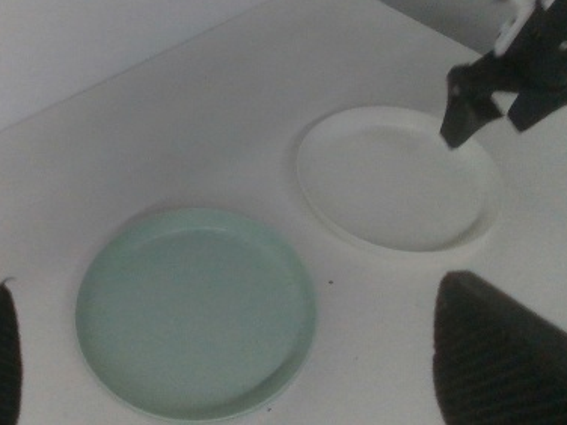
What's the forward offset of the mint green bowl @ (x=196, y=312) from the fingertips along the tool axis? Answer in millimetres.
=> 358 mm.
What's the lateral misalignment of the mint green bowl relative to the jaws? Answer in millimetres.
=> Left 9 mm.
